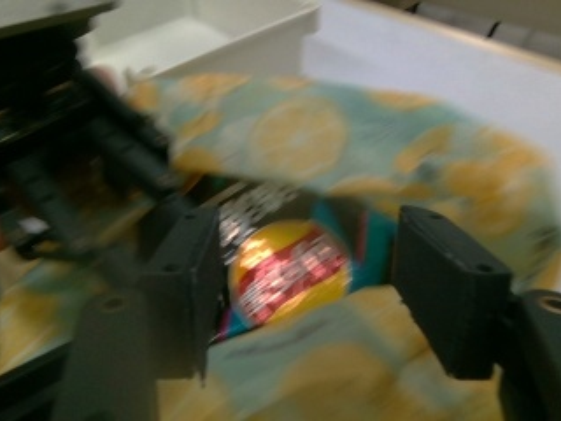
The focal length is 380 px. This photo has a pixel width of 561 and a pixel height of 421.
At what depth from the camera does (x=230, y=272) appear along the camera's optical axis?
185 millimetres

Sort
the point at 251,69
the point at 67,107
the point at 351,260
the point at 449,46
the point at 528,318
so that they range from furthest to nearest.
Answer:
the point at 449,46, the point at 251,69, the point at 351,260, the point at 67,107, the point at 528,318

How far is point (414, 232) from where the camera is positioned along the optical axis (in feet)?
0.29

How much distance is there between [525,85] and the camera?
0.39 meters

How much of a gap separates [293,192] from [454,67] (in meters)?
0.31

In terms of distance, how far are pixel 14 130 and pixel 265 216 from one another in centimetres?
11.9

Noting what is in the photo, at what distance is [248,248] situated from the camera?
19.3cm

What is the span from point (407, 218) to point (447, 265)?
2.0 cm

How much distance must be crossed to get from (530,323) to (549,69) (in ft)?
1.47

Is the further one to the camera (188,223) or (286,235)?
(286,235)

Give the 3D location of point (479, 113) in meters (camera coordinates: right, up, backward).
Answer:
(0.188, 0.092, -0.361)

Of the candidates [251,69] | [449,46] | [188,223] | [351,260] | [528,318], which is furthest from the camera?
[449,46]

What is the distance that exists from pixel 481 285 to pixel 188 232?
0.06 meters

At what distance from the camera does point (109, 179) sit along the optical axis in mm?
193

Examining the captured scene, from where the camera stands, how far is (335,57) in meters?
0.45

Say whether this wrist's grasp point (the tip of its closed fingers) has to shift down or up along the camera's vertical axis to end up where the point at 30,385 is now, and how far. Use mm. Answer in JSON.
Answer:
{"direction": "down", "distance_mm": 20}

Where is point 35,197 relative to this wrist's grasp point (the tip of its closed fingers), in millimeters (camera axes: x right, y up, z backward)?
(-105, 14, -37)

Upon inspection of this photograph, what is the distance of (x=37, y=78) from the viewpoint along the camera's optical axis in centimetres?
16.0

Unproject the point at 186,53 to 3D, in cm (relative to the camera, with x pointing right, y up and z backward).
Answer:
(-12.3, 20.6, -49.7)

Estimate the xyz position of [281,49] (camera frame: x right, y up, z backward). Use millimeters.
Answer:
(1, 157, -372)

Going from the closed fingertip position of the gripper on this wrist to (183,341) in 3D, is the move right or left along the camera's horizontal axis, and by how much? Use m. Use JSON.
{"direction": "left", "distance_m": 0.025}

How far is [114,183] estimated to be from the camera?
7.57 inches

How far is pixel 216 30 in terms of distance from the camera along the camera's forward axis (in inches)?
20.95

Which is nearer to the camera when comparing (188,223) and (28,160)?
(188,223)

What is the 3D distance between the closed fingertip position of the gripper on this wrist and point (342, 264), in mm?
85

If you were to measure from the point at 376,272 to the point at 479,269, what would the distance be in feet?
0.41
